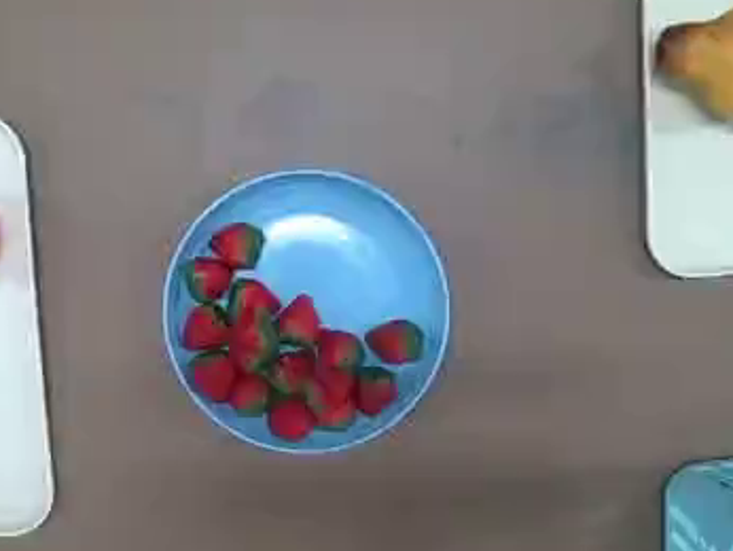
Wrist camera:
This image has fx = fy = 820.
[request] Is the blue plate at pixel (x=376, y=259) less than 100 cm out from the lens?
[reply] Yes.
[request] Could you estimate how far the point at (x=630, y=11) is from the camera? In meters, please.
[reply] 0.586
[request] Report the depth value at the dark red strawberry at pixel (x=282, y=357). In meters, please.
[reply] 0.564
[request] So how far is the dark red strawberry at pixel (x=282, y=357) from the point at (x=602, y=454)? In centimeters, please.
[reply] 24.9
